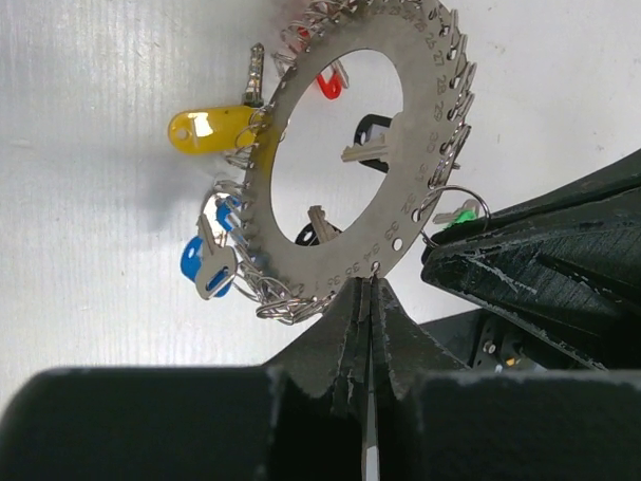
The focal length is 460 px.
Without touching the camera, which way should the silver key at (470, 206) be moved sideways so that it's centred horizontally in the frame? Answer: Left.
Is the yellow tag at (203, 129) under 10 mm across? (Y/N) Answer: N.
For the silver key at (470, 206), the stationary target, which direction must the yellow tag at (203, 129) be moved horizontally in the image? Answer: Right.
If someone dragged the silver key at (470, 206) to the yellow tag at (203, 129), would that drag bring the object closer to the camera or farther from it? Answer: Closer.
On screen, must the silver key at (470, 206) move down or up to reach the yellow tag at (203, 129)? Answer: Up.
